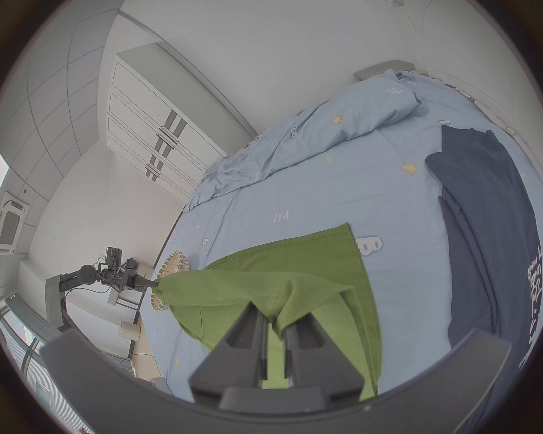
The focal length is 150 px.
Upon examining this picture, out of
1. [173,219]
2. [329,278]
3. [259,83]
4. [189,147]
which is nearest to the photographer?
[329,278]

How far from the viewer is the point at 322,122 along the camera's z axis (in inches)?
17.21

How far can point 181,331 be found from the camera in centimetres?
38.0

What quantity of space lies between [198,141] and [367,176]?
1.388 m

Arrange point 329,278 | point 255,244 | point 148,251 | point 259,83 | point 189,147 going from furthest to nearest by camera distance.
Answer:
point 148,251 > point 189,147 > point 259,83 > point 255,244 > point 329,278

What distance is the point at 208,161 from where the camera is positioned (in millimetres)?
1375

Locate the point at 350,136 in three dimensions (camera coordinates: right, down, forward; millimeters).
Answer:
(247, -251, 384)

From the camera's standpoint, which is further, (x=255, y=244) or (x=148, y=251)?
(x=148, y=251)

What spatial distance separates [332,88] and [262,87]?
62.8cm

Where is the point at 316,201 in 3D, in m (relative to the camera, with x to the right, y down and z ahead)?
(0.113, -0.040, 0.351)

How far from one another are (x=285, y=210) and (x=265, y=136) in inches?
19.75

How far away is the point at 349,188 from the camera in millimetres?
308

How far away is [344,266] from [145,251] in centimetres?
372.4

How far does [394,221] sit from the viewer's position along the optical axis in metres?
0.209

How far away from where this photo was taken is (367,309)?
0.545 feet

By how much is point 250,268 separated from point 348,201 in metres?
0.273

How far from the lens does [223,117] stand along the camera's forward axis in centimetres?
127.2

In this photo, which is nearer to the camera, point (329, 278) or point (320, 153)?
point (329, 278)

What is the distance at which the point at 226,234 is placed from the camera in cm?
53.3

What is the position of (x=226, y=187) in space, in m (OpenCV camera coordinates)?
(-0.242, -0.166, 0.779)

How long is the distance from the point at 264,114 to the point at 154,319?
1.853m

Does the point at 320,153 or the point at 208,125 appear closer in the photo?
the point at 320,153

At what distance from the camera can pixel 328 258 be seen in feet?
0.825
